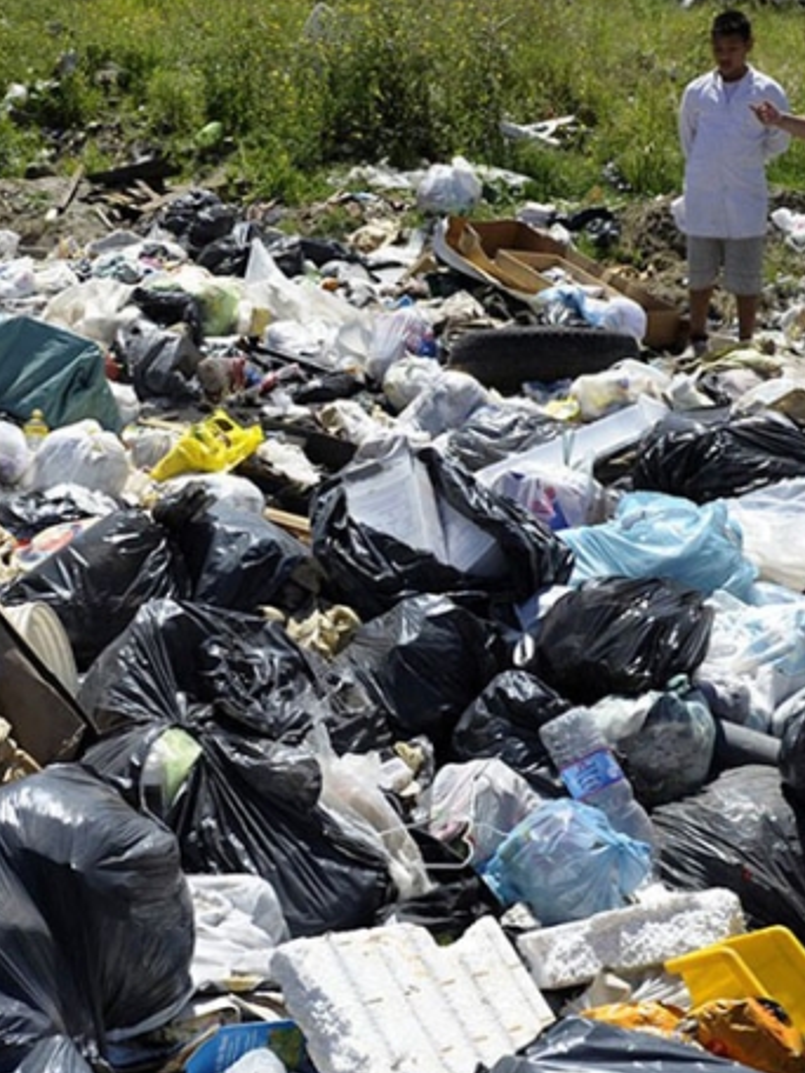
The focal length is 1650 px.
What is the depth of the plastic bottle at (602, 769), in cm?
336.7
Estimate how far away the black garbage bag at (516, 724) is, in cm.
364.6
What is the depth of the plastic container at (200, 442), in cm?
517.6
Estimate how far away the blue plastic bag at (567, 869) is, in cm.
311.5
